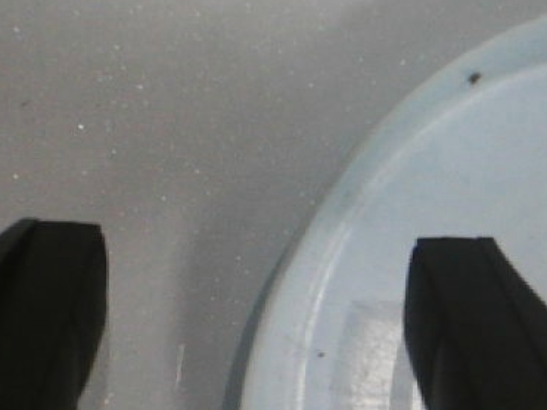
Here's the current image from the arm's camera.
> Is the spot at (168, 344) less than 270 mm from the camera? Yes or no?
Yes.
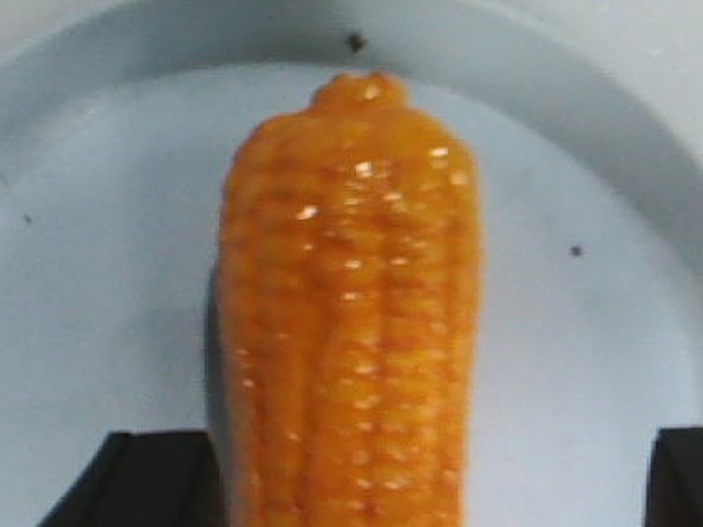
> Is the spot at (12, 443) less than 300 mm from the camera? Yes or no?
Yes.
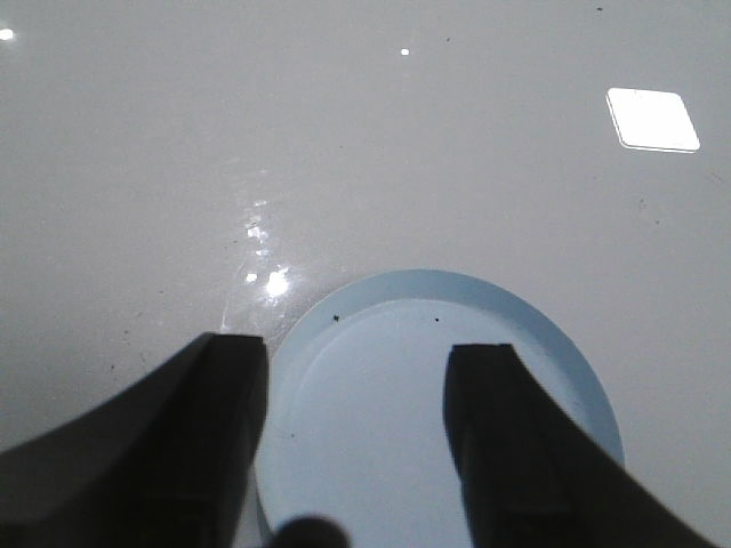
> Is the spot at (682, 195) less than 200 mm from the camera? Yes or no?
No.
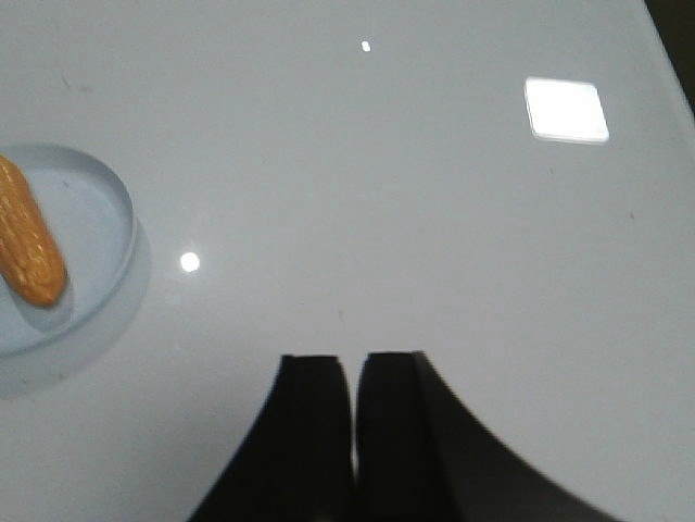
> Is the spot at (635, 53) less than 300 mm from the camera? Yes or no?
No.
